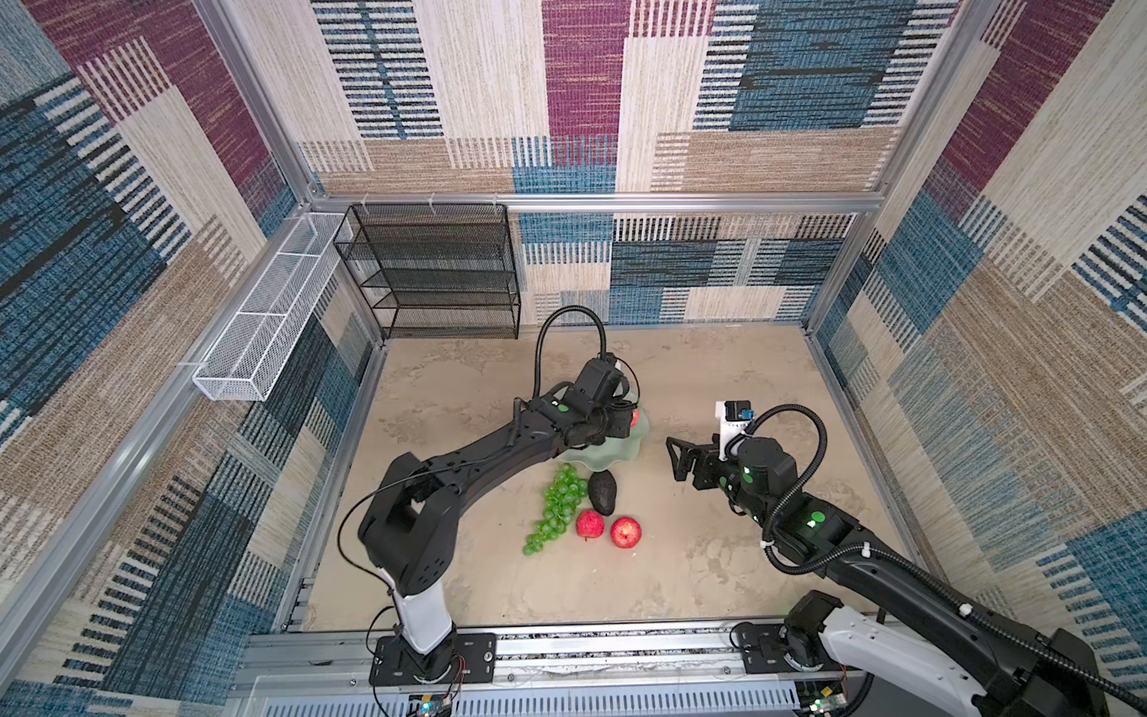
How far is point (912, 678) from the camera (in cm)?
52.9
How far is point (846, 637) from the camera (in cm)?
60.7
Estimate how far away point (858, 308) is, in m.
1.073
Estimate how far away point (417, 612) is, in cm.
56.2
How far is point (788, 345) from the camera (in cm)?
119.8
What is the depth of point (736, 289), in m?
1.193
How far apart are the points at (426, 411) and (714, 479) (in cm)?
68.9
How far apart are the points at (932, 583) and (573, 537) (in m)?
0.552
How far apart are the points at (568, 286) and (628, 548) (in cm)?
65.2
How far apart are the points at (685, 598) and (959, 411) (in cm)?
58.3
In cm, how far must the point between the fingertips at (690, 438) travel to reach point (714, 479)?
11.1
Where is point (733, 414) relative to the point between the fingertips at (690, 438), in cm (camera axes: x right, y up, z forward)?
3.5, 5.3, -12.0
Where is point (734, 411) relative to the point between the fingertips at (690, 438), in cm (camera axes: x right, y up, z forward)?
3.6, 5.8, -12.1
